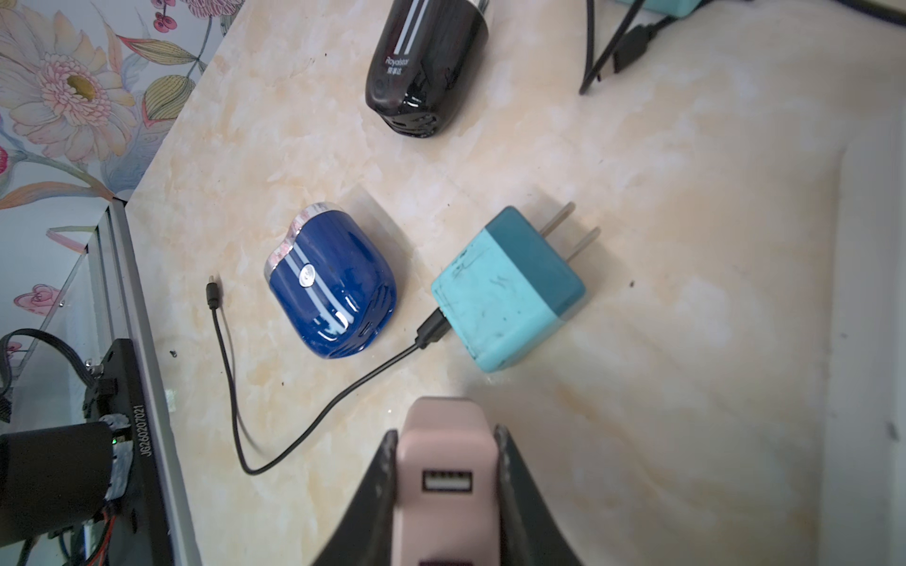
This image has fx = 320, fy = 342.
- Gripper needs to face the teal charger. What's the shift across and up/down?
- Getting the TCP in line with the teal charger takes 2.2 cm to the right and 3.5 cm up.
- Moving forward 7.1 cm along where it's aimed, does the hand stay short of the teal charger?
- No.
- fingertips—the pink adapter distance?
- The pink adapter sits 2.1 cm from the gripper's fingertips.
